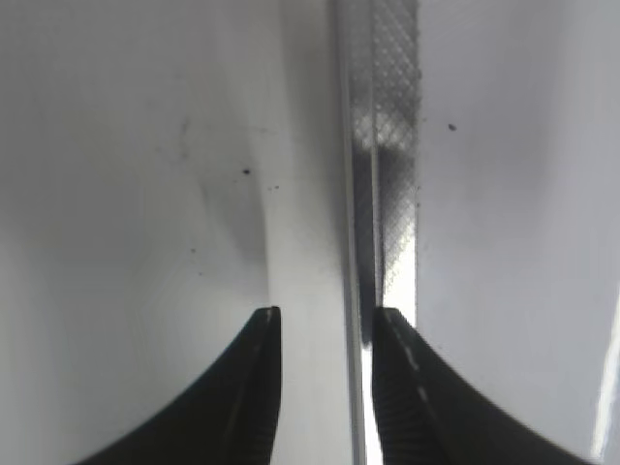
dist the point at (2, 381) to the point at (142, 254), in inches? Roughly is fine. Straight line: 2 in.
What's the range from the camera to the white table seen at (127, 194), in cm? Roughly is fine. The camera is 12 cm from the white table seen at (127, 194).
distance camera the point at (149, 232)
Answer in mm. 123 mm from the camera.
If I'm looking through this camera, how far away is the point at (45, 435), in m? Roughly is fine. Estimated at 0.14 m.
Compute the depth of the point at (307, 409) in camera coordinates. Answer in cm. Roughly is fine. It's about 14 cm away.
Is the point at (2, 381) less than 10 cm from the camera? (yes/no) no
